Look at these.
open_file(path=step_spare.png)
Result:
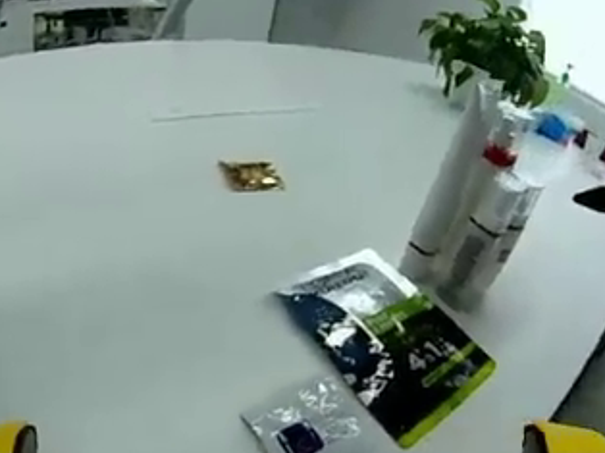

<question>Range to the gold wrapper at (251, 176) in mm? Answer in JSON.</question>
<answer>{"result_mm": 459}</answer>
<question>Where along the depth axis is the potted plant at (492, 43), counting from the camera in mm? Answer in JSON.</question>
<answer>{"result_mm": 885}</answer>
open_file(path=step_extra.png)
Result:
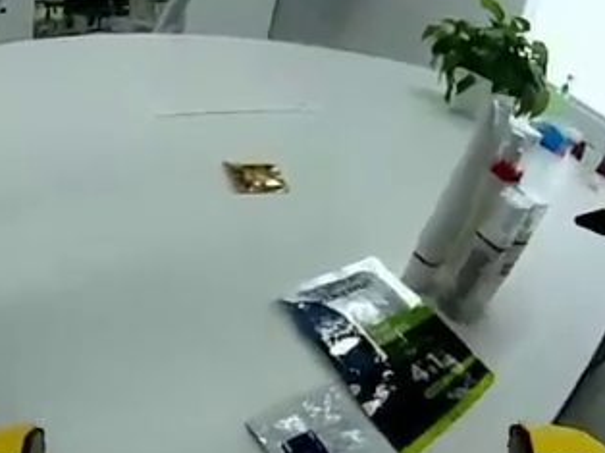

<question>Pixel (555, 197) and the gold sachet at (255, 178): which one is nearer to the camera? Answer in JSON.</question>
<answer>{"result": "gold sachet at (255, 178)"}</answer>
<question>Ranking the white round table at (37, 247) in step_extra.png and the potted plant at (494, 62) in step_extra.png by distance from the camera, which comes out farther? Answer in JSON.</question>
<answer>{"result": "potted plant"}</answer>
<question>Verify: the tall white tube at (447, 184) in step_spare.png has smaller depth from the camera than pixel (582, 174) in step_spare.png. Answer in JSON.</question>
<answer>{"result": true}</answer>
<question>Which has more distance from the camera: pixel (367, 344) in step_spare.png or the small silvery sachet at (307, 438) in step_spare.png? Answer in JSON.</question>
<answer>{"result": "pixel (367, 344) in step_spare.png"}</answer>
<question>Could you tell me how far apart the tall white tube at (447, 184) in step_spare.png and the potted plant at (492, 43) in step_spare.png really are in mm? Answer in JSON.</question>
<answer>{"result_mm": 810}</answer>
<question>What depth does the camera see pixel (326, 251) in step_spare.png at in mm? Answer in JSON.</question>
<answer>{"result_mm": 372}</answer>
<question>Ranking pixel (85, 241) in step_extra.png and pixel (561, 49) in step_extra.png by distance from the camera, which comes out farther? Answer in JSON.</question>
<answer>{"result": "pixel (561, 49) in step_extra.png"}</answer>
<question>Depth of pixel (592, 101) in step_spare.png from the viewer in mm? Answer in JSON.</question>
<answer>{"result_mm": 1891}</answer>
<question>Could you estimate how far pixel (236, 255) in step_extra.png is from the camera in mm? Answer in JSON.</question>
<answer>{"result_mm": 341}</answer>
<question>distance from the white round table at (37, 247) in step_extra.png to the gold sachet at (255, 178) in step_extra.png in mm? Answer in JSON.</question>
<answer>{"result_mm": 248}</answer>
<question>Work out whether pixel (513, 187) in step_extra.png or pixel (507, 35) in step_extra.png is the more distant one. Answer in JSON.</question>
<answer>{"result": "pixel (507, 35) in step_extra.png"}</answer>
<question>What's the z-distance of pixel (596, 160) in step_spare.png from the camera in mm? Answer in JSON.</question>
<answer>{"result_mm": 1096}</answer>
